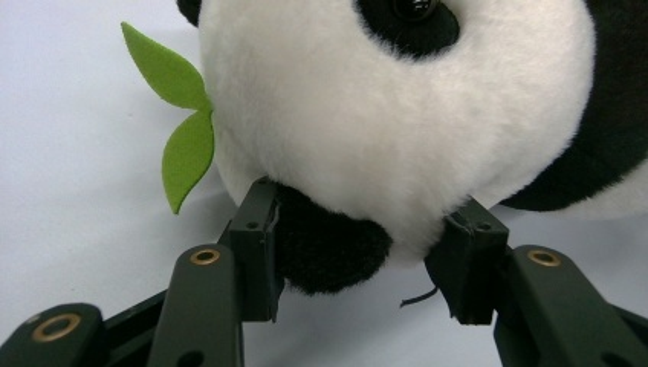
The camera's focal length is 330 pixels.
Input: The point at (x=280, y=29) — depth?
Output: 83 millimetres
Input: How far is the point at (x=277, y=153) from me, looking through this camera?
Output: 83 millimetres
Input: What's the distance to the point at (x=272, y=173) from the camera position?
Output: 89 millimetres
Input: What depth does the camera see the point at (x=12, y=233) at?
Output: 115 millimetres
Input: Estimate the distance between the camera and the point at (x=22, y=126).
Output: 137 millimetres
Input: How far is the point at (x=123, y=142) to the point at (x=243, y=35)?
Output: 99 millimetres
Input: Can you tell how far the point at (x=123, y=142) is from the camera?
Output: 145 millimetres
Input: What's the distance to the point at (x=243, y=35) from the camera position?
Output: 77 millimetres
